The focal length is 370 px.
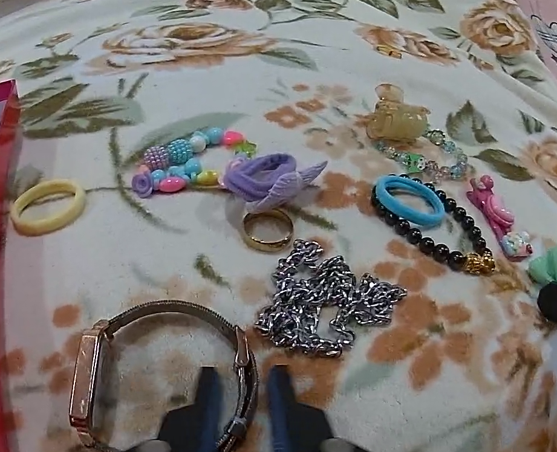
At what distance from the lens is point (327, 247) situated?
16.4 centimetres

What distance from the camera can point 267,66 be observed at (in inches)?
11.00

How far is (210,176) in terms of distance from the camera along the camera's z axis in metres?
0.183

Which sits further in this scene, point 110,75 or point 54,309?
point 110,75

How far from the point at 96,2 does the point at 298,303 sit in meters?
0.437

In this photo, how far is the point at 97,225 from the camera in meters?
0.155

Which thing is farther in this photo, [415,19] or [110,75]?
[415,19]

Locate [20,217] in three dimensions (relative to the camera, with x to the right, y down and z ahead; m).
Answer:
(-0.126, -0.009, 0.152)

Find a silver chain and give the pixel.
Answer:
(322,305)

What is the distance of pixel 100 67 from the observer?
0.261m

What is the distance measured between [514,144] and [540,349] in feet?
0.721

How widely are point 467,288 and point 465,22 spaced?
596 mm

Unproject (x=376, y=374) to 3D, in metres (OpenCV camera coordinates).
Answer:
(0.035, 0.050, 0.118)

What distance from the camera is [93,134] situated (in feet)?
0.678

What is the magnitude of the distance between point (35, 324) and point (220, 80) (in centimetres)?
20.6

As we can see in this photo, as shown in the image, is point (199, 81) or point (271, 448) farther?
point (199, 81)

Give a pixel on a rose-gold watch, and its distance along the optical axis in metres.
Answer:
(110, 377), 0.109 metres

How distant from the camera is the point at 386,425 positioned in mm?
104

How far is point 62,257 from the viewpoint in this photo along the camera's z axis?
140 millimetres
